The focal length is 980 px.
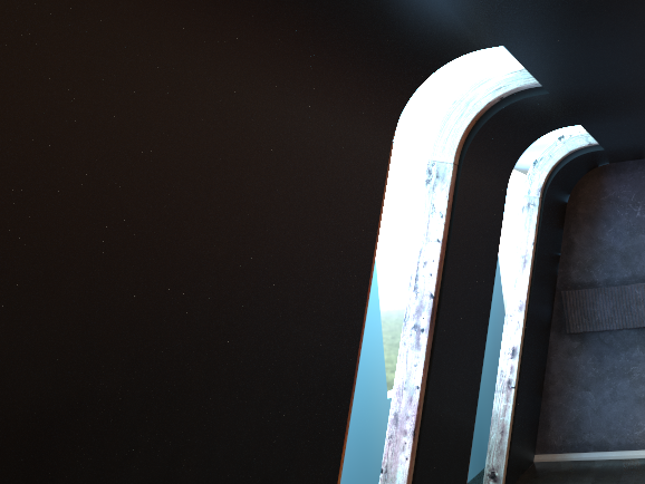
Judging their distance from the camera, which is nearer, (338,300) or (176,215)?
(176,215)

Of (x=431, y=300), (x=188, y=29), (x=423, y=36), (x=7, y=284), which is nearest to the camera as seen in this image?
(x=7, y=284)

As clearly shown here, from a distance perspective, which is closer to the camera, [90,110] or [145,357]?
[90,110]

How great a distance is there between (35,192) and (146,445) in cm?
111

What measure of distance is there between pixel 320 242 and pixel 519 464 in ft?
21.1

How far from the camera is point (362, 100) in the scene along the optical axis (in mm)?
4559

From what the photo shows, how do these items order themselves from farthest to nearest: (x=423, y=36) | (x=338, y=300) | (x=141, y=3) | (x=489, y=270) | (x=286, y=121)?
(x=489, y=270) > (x=338, y=300) > (x=423, y=36) > (x=286, y=121) > (x=141, y=3)

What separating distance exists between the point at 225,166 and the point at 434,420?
374 cm

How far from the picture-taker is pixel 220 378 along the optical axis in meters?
3.78

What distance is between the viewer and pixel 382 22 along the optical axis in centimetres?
410

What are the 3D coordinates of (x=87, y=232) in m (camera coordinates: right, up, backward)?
(-0.66, 0.03, -2.85)

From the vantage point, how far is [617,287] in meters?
10.7

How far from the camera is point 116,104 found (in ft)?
9.32

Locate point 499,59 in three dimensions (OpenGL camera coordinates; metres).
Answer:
(1.38, 1.40, -7.47)

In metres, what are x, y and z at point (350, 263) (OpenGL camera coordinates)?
(0.14, -0.10, -4.84)

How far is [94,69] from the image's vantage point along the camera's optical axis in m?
2.71

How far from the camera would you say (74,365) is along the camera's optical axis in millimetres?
2921

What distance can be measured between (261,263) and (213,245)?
1.37 ft

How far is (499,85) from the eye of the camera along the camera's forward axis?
6.28 m

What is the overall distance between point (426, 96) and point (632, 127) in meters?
1.81

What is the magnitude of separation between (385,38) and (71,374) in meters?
2.09

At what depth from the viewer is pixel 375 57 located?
14.4 feet

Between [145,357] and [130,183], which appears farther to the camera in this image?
[145,357]
